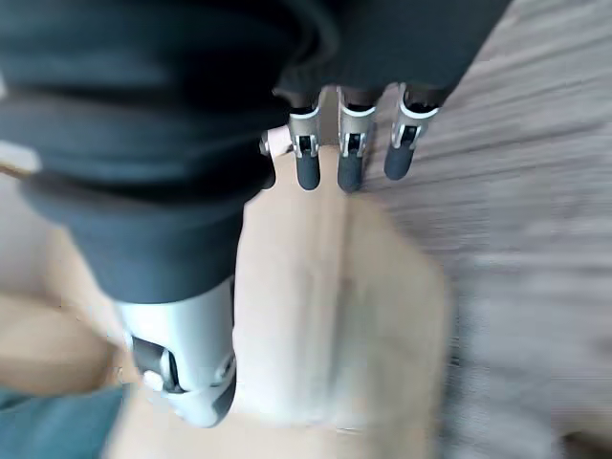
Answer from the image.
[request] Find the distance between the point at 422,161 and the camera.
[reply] 29.2 in
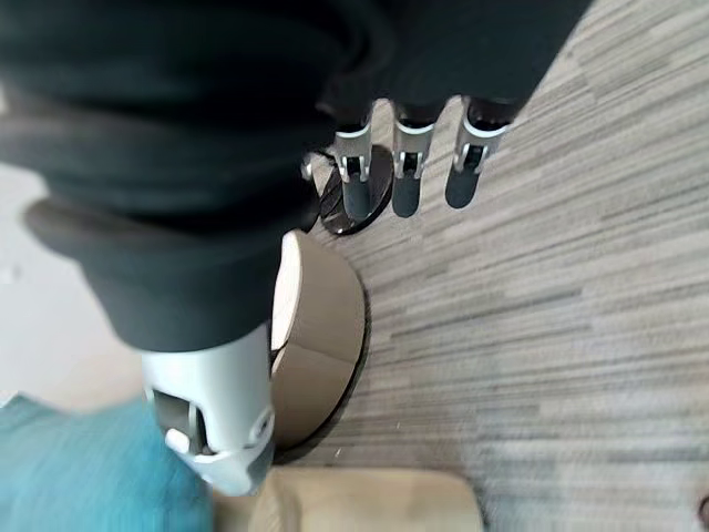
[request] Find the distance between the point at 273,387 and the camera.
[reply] 28.2 in
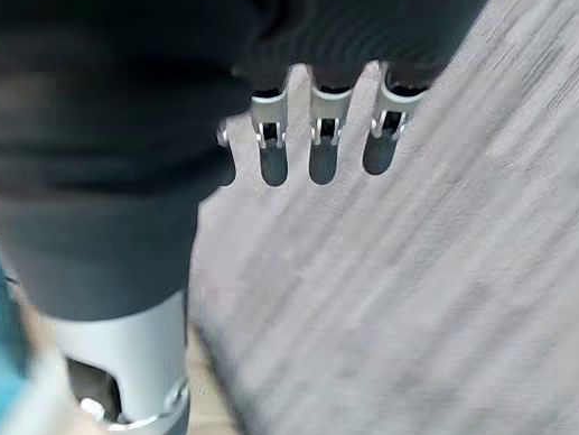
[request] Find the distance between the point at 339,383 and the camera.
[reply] 28.5 in
